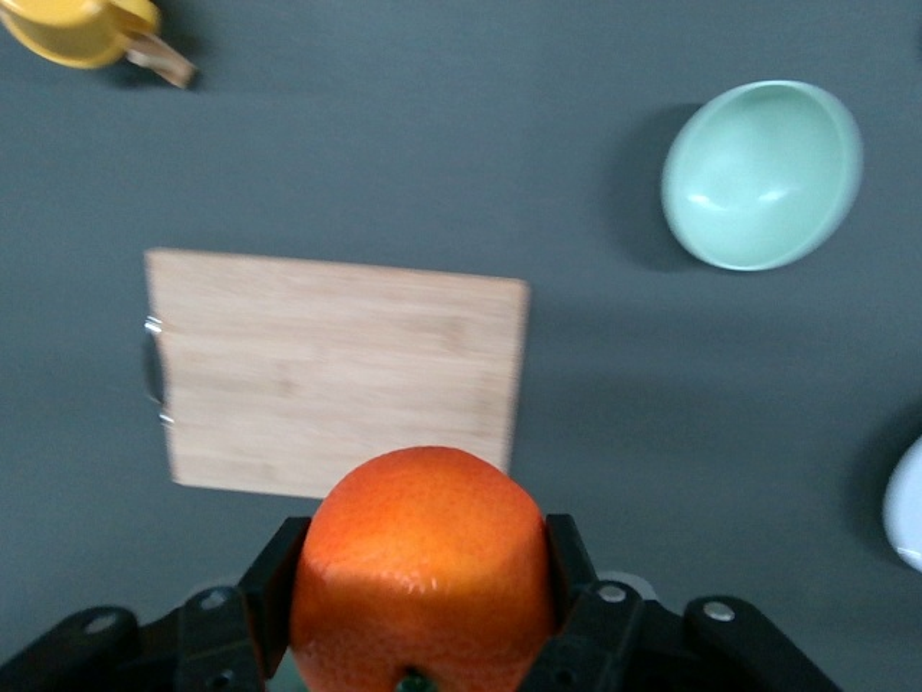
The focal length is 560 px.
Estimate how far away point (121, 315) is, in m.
0.512
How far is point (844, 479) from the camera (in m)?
0.547
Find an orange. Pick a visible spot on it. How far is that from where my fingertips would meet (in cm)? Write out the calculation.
Where the fingertips would meet: pixel (430, 563), depth ~ 16.4 cm
Orange: pixel (421, 580), depth ~ 11.8 cm
Forward = object depth - fingertip depth = 11.8 - 16.4 = -4.6 cm
Right of the fingertips ~ 0.1 cm
Down from the fingertips ~ -1.4 cm
Total distance = sqrt(forward**2 + right**2 + down**2) = sqrt((-4.6)**2 + 0.1**2 + (-1.4)**2) = 4.8 cm
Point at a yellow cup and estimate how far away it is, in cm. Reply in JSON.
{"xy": [84, 35], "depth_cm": 36.3}
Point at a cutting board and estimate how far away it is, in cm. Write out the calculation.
Position in the image: (309, 368)
Opposite edges: (161, 366), (516, 395)
Size in pixels = sqrt((516 - 161)**2 + (395 - 366)**2) = 356 px
Real size ~ 33.3 cm
Depth = focal length * real size / size in pixels = 560 * 33.3 / 356 = 52.4 cm
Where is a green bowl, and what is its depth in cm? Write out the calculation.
Position in the image: (764, 165)
Opposite edges: (762, 82), (762, 268)
Size in pixels = 268 - 82 = 186 px
Real size ~ 13.4 cm
Depth = focal length * real size / size in pixels = 560 * 13.4 / 186 = 40.3 cm
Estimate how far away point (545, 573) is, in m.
0.134
